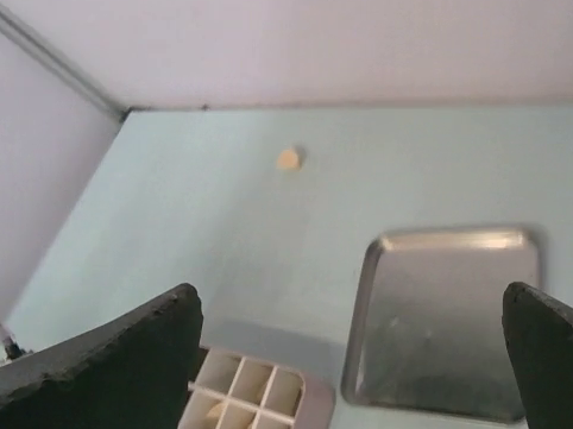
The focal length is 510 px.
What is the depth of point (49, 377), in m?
0.080
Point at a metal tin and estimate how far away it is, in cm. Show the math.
Pixel: (426, 365)
Endpoints: (431, 411), (451, 230)
Size in pixels = √((451 - 431)² + (411 - 230)²) = 182 px
Real size ≈ 18.6 cm
Distance = focal length × real size / size in pixels = 510 × 18.6 / 182 = 52.1 cm
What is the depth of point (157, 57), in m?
0.804
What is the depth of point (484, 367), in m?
0.465
